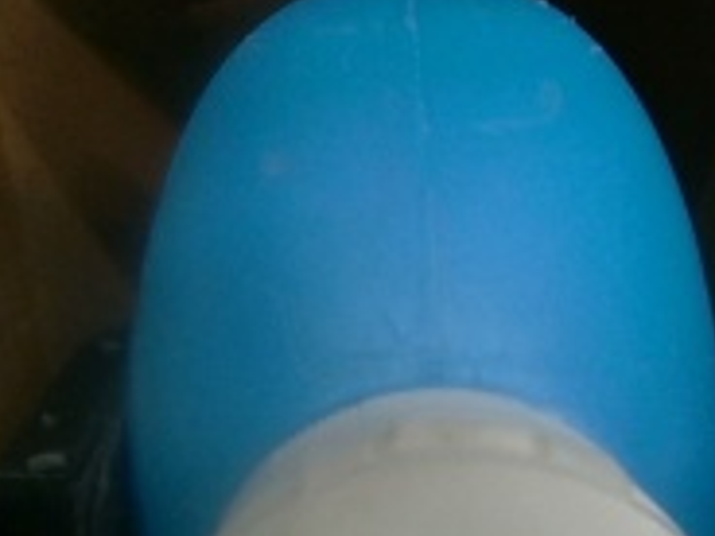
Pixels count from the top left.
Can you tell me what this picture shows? It is a blurry close-up of a smooth, rounded blue object, probably a plastic bottle, with a whitish cap-like part at the bottom of the view.
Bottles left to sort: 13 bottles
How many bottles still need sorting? 13 bottles
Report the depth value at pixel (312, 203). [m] 0.067
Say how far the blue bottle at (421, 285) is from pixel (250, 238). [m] 0.014
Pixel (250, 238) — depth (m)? 0.068
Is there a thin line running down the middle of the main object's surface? Yes, a faint seam
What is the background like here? Dark, with a brownish area at left
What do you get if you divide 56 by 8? 7
